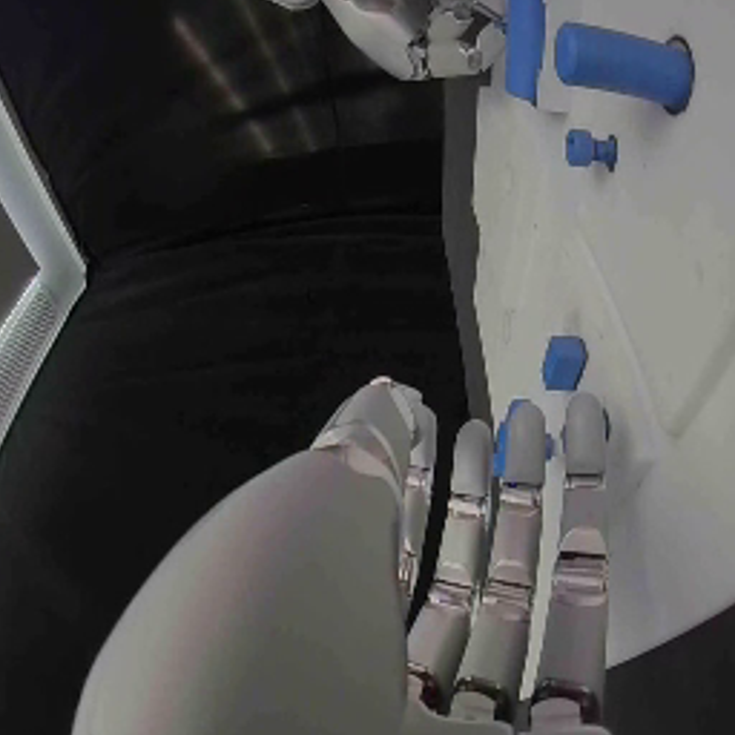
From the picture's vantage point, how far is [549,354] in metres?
0.187

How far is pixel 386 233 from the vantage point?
53.30 inches

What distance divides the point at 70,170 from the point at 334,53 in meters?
1.181

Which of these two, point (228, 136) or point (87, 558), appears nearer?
point (87, 558)

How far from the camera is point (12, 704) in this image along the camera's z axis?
547 mm

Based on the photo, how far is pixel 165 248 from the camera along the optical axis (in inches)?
63.41

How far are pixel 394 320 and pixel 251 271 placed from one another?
57.0cm

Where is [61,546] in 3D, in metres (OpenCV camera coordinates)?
(-0.837, 0.370, 0.803)

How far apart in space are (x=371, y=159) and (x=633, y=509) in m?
1.321

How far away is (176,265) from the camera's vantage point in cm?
148.7

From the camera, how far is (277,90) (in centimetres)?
116.5

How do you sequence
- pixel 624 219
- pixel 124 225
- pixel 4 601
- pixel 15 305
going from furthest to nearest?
pixel 124 225
pixel 15 305
pixel 4 601
pixel 624 219

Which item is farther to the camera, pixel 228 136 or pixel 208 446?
pixel 228 136

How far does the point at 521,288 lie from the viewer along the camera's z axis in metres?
0.298

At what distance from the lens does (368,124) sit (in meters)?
1.228

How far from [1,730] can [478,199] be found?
133.3 cm

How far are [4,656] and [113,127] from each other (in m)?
1.501

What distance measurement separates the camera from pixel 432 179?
1.319 m

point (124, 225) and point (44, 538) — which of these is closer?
point (44, 538)

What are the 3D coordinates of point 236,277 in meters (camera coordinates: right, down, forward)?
(-0.459, -0.270, 1.348)

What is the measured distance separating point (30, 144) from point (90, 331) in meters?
0.742

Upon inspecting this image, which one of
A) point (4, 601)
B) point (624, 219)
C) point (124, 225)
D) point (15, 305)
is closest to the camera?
point (624, 219)

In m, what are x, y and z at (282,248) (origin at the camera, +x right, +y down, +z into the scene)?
(-0.300, -0.355, 1.400)
